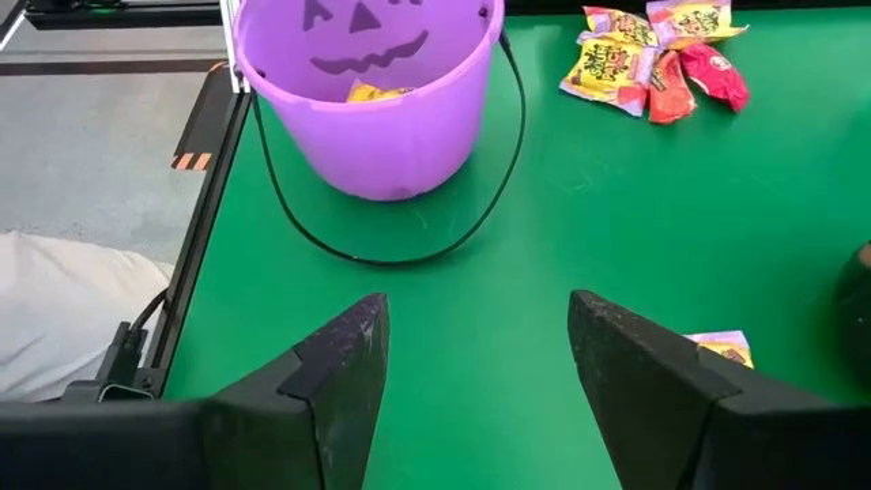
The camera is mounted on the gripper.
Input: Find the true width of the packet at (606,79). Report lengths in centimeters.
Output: Approximately 6.5 cm.
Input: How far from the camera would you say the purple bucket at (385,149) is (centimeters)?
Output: Approximately 28.0 cm.
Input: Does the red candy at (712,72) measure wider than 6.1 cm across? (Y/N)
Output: N.
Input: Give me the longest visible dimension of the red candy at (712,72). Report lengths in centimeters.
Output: Approximately 7.6 cm.
